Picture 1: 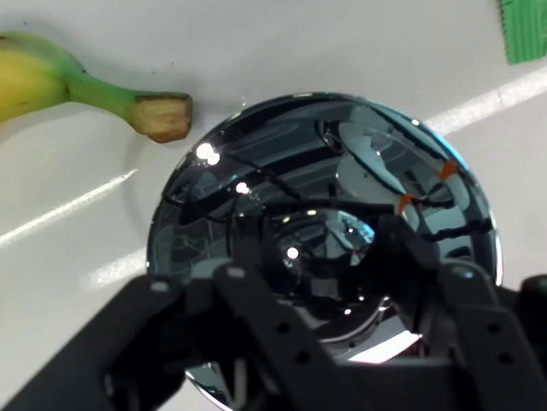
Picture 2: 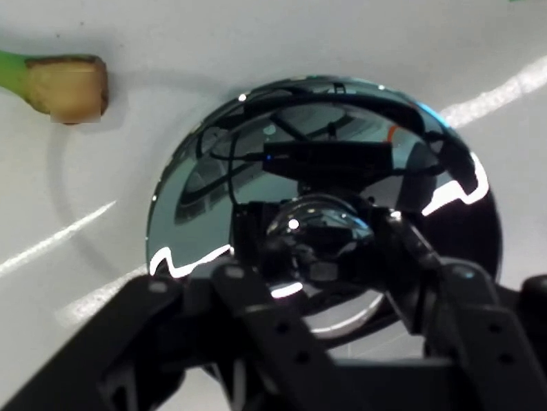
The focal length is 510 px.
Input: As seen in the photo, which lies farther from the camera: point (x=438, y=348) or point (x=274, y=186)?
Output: Point (x=274, y=186).
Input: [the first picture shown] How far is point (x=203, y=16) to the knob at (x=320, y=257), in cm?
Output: Roughly 13.1 centimetres.
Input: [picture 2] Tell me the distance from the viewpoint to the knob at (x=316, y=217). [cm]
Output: Roughly 17.4 centimetres.
